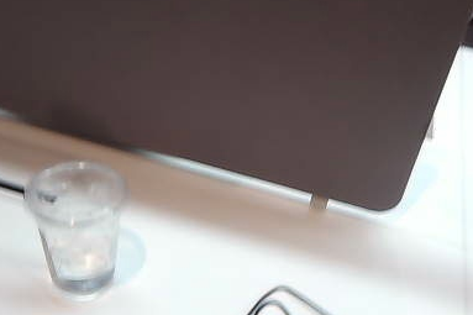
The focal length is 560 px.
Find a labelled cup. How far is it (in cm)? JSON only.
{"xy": [74, 200], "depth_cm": 54.4}
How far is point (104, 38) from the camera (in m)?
0.706
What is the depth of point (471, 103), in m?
1.090
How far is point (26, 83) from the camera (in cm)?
78.3
